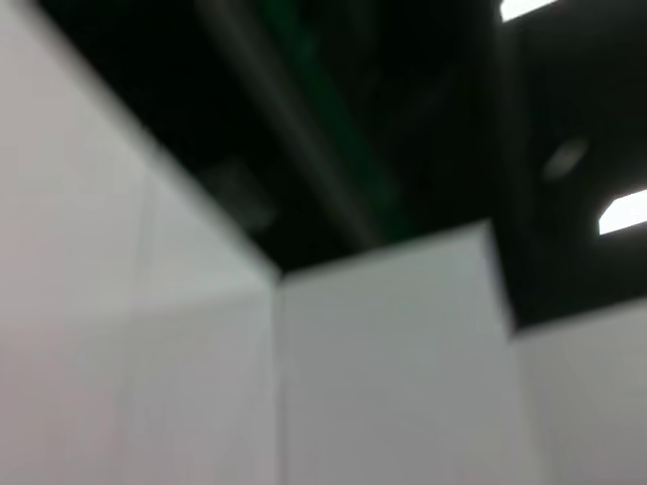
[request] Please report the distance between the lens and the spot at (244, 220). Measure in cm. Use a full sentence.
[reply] The z-distance from the camera to the spot at (244, 220) is 359.9 cm.
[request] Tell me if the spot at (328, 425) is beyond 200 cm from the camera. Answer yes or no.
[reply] no
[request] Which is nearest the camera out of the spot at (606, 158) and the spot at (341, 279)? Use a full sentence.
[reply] Between the spot at (606, 158) and the spot at (341, 279), the one closer to the camera is the spot at (341, 279).
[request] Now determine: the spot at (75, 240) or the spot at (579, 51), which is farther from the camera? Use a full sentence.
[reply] Depth comparison of the spot at (75, 240) and the spot at (579, 51): the farther is the spot at (579, 51).
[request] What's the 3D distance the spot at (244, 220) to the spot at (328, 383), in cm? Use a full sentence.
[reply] The 3D distance between the spot at (244, 220) and the spot at (328, 383) comes to 260.3 cm.
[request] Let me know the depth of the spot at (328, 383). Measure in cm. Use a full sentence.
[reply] From the viewpoint of this photo, the spot at (328, 383) is 106.3 cm away.
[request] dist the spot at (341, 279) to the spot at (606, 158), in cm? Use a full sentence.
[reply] distance from the spot at (341, 279) to the spot at (606, 158) is roughly 323.9 cm
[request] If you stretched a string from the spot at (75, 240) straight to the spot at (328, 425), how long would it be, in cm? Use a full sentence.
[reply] Measured point to point, the spot at (75, 240) and the spot at (328, 425) are 54.5 cm apart.
